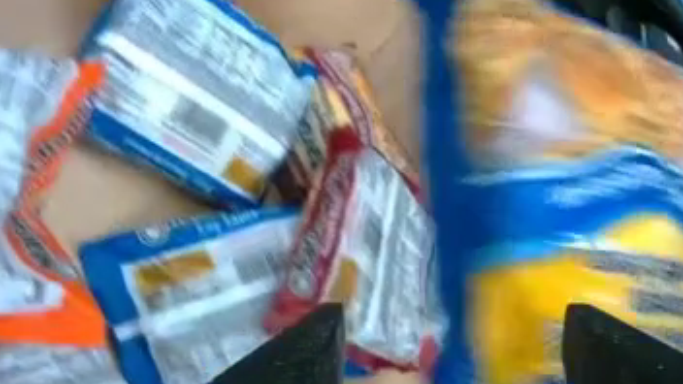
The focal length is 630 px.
Prompt: What distance is the blue-white packet at x=183, y=276 from the camera at? (in cm)
Response: around 31.8 centimeters

Prompt: Lateral offset, tool tip to the blue-white packet at x=183, y=276? (in cm)
Response: 11.8 centimeters to the left

